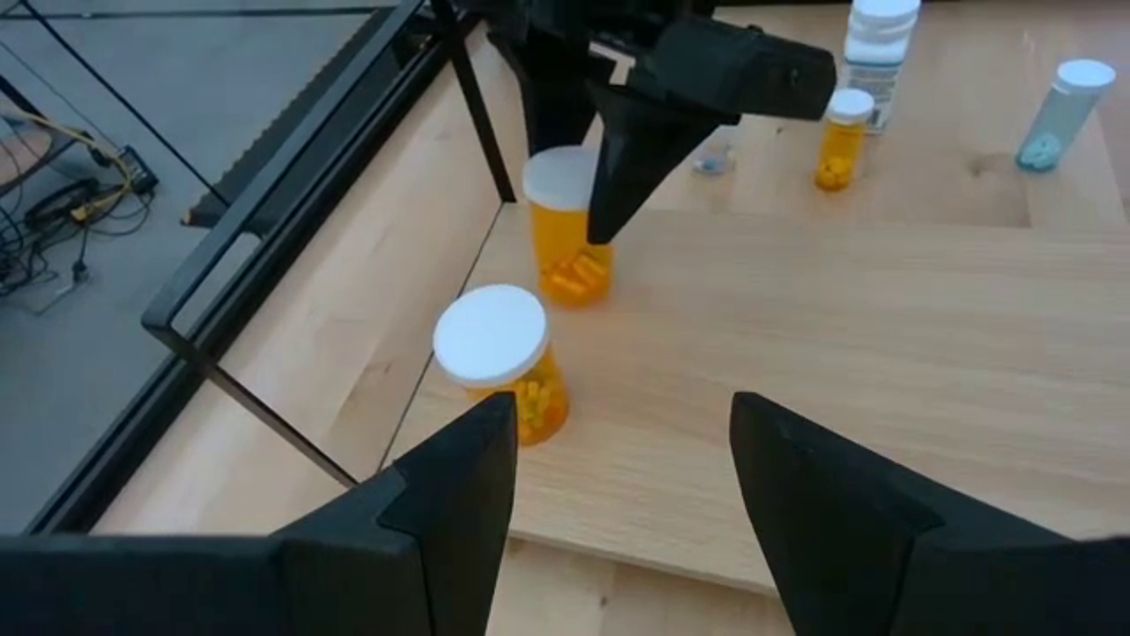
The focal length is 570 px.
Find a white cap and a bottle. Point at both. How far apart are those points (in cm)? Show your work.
White cap: pixel (491, 327), depth ~ 22.3 cm
Bottle: pixel (1084, 76), depth ~ 31.6 cm
Difference in the image plane ~ 34.7 cm
Depth difference = 31.6 - 22.3 = 9.3 cm
Straight-line distance = sqrt(difference in the image plane**2 + depth difference**2) = sqrt(34.7**2 + 9.3**2) = 35.9 cm
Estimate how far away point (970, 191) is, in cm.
36.2
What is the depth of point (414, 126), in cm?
53.0
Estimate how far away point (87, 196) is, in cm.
215.5
